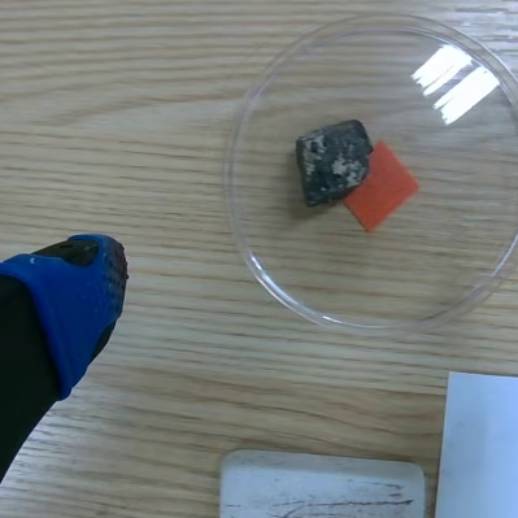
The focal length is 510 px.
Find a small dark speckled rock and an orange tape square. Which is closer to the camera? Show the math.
Small dark speckled rock: at (333, 160), depth ≈ 13.5 cm
Orange tape square: at (379, 186), depth ≈ 15.6 cm
Comparison: 13.5 < 15.6
Closer: small dark speckled rock
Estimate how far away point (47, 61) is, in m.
0.164
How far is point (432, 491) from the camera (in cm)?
16.2
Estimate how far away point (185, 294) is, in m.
0.166
